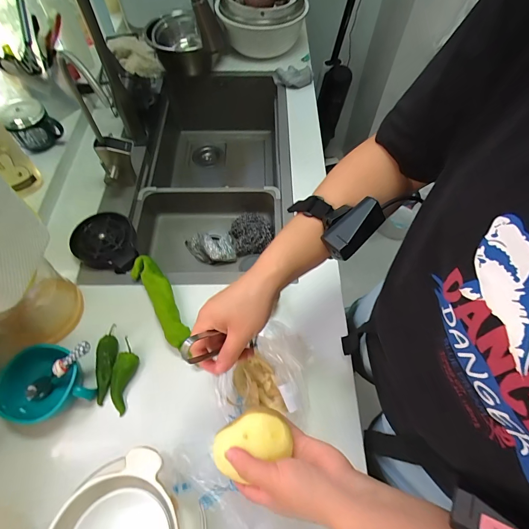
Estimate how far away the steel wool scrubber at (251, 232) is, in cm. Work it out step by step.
Edges: (228, 234), (274, 234)
Actual size ≈ 11.3 cm
Apparent size = 274 - 228 = 46 px
Focal length ≈ 320 px
Distance from the camera = focal length * actual size / apparent size = 320 * 11.3 / 46 = 78.6 cm
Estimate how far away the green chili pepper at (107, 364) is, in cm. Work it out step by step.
Edges: (115, 325), (96, 398)
Actual size ≈ 13.2 cm
Apparent size = sqrt((115 - 96)^2 + (398 - 325)^2) = 75 px
Distance from the camera = focal length * actual size / apparent size = 320 * 13.2 / 75 = 56.3 cm
